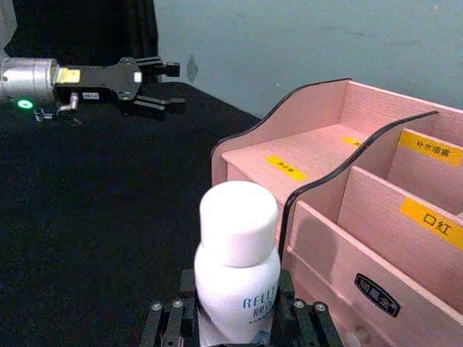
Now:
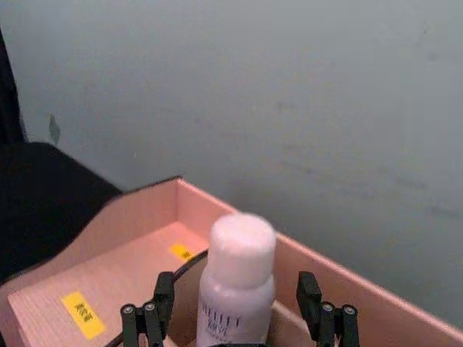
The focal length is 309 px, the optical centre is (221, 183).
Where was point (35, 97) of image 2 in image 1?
[176, 40]
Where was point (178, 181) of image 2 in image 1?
[349, 82]
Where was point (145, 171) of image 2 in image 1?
hidden
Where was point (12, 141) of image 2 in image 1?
[150, 84]
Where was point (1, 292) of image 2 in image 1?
[218, 149]
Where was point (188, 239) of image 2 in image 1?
[354, 135]
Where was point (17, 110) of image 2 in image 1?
[156, 55]
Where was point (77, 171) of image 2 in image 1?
[215, 103]
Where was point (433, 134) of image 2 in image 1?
out of view
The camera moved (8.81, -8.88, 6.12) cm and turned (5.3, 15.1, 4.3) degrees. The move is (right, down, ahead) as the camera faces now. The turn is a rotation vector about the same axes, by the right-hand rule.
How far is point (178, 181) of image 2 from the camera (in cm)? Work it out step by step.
In image 1: (349, 82)
Lens distortion: small
Corrected for the turn = (349, 82) rotated by (-5.3, -15.1, -4.3) degrees = (253, 113)
Parallax in x = 253 - 178 = 75 px
Pixels from centre = 253 - 221 = 32 px
Depth = (focal length * move right - pixels from centre * move ahead) / parallax = (309 * 8.81 - 32 * 6.12) / 75 = (2722.29 - 195.84) / 75 = 2526.45 / 75 = 33.7 cm
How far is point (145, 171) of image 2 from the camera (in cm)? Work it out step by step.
In image 1: hidden, so can't triangulate
Depth by eye: about 52.1 cm
